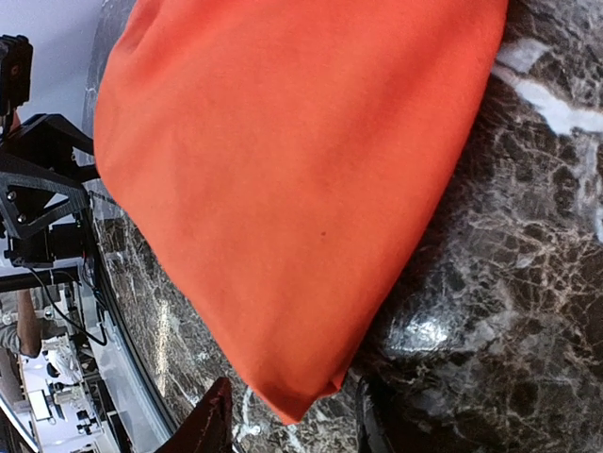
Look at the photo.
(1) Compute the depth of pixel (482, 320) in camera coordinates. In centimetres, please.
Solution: About 6.9 centimetres.
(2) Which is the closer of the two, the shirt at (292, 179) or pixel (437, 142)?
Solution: Pixel (437, 142).
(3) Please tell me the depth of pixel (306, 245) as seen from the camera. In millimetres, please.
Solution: About 90 millimetres.
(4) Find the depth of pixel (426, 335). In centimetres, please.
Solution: Approximately 8.1 centimetres.
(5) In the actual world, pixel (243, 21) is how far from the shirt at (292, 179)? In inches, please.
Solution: Approximately 2.4 inches.
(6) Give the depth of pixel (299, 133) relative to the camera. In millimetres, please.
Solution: Roughly 86 millimetres from the viewpoint.
